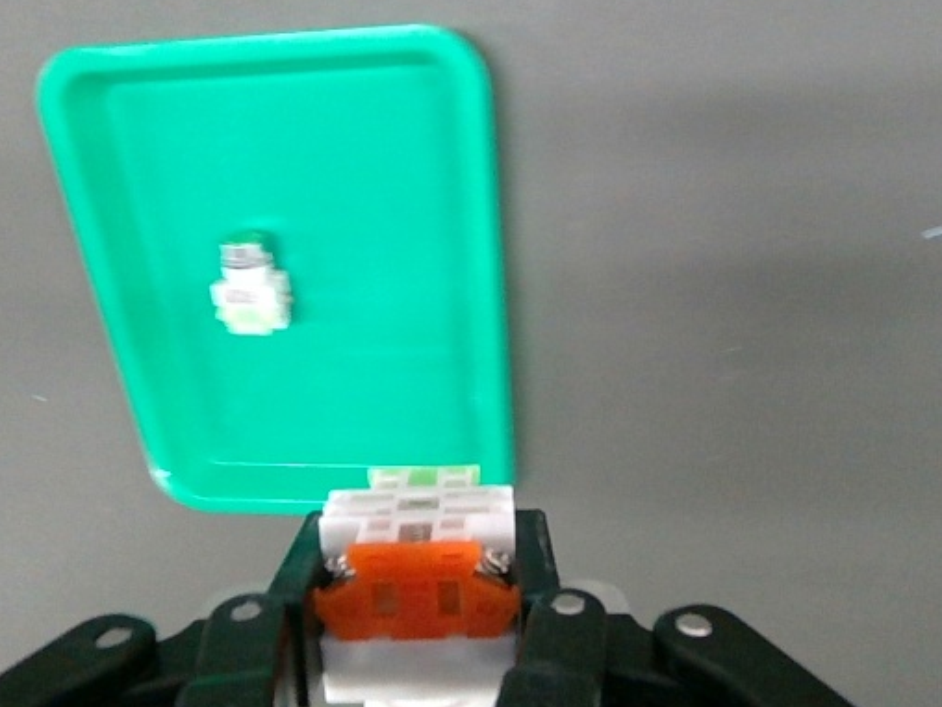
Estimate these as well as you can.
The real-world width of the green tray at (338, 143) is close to 264 millimeters.
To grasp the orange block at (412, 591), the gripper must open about 18 millimeters.
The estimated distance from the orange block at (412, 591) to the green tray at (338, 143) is 351 millimeters.
